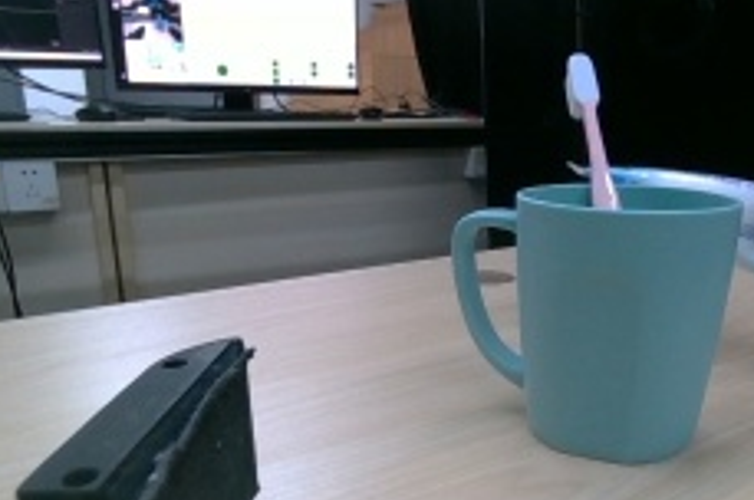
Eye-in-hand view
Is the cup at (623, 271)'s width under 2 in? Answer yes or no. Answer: no
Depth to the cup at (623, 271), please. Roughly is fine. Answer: ~10 in
